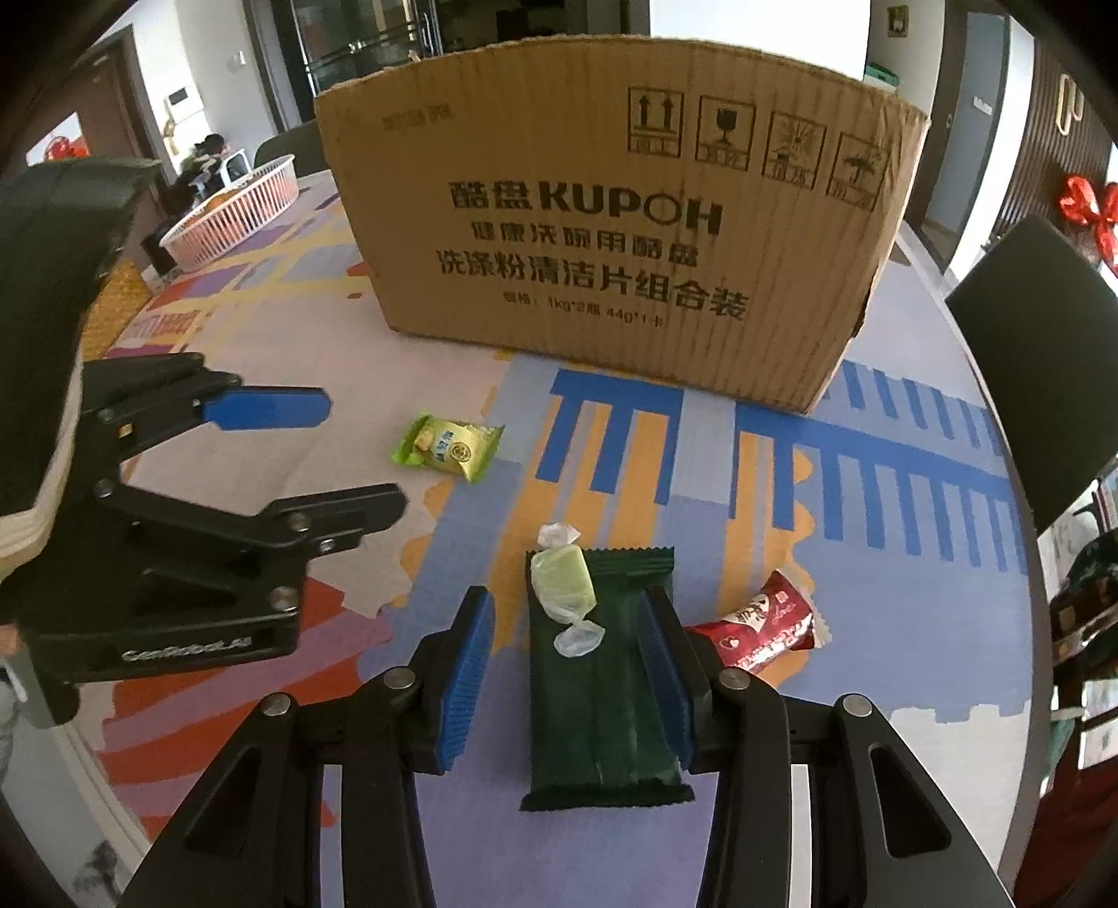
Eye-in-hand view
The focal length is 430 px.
The way the red packet at (782, 619) must go, vertically in the frame, to land at the yellow-green packet at (460, 449) is up.
Moving the red packet at (782, 619) over to the yellow-green packet at (460, 449) requires a horizontal shift in the frame to the left.
the dark green packet at (599, 749) is the destination; in depth from the camera, the yellow-green packet at (460, 449) goes closer
